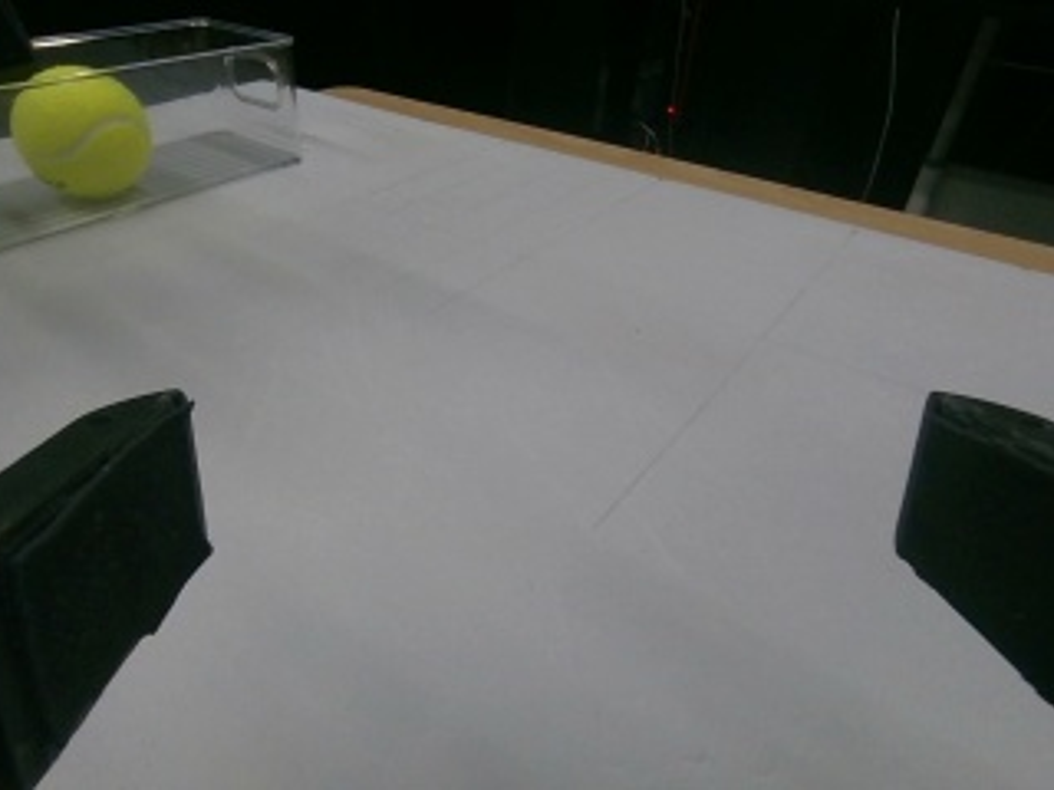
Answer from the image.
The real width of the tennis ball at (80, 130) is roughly 6.3 centimeters.
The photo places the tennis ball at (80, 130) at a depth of 34.8 centimeters.
